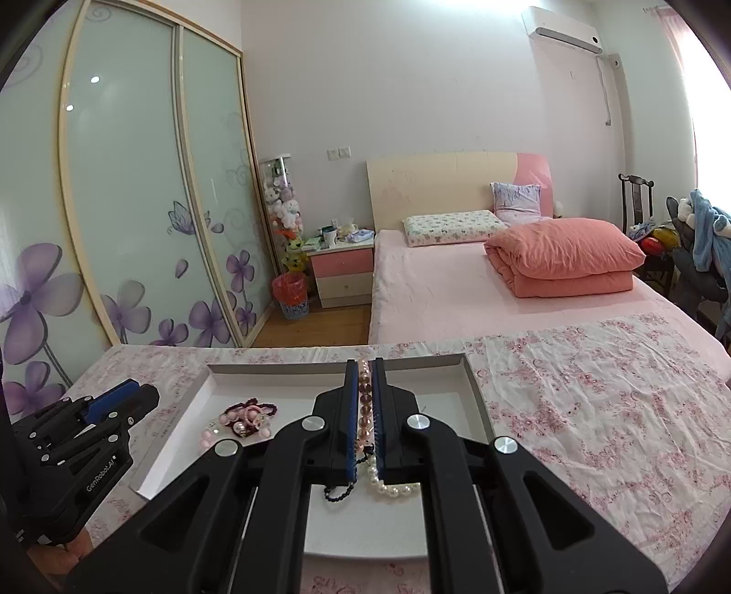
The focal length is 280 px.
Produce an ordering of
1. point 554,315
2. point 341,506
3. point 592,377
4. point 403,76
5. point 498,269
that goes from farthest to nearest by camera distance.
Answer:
point 403,76 > point 498,269 > point 554,315 > point 592,377 > point 341,506

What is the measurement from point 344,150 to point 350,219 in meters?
0.556

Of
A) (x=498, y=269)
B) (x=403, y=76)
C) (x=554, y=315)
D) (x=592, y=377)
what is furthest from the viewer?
(x=403, y=76)

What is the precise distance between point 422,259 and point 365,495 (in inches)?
55.33

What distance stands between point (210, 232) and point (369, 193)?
1.207m

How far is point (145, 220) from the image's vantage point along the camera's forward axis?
961 millimetres

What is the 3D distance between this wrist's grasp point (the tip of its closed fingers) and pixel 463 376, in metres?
0.194

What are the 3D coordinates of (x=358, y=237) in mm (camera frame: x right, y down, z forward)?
(-42, -420, 1973)

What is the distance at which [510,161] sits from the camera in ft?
5.911

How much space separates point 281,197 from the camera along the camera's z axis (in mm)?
1929

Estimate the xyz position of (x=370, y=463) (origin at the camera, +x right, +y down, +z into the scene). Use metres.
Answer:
(0.005, 0.143, 0.212)

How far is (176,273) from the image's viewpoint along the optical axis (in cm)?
118.3

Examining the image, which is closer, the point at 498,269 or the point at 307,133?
the point at 498,269

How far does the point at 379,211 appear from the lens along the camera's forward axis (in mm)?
2056

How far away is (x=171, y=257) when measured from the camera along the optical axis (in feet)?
3.757

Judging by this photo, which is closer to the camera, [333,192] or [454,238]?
[454,238]

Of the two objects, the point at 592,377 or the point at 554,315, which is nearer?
the point at 592,377

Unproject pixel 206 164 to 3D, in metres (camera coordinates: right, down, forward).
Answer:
(-0.962, -0.806, 1.384)

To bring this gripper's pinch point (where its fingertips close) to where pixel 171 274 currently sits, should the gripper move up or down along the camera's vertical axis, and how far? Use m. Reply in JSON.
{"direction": "up", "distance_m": 0.143}

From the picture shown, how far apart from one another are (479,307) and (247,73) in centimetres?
245.8

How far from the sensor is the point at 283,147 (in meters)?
1.953

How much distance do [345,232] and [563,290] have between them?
1.522m

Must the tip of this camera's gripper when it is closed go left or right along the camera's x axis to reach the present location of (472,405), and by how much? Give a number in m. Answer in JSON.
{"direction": "right", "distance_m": 0.105}

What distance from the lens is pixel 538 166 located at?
1774mm

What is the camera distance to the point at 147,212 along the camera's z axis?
0.971 metres

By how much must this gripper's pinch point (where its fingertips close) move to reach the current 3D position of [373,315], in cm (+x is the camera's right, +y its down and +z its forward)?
(3.2, 4.1, 100.1)

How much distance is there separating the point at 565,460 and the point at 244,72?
2775mm
